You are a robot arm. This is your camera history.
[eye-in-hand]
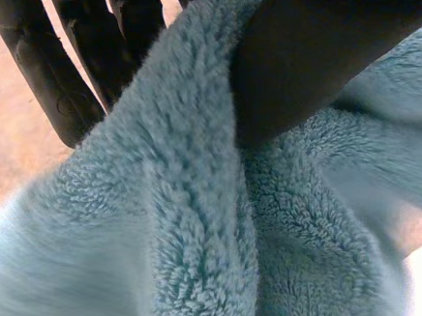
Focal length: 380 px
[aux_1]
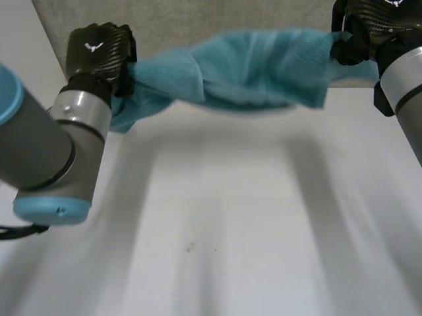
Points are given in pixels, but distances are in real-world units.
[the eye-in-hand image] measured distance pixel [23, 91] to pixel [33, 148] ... 97 mm
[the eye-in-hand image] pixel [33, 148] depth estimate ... 597 mm
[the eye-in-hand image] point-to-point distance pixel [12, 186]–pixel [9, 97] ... 147 mm
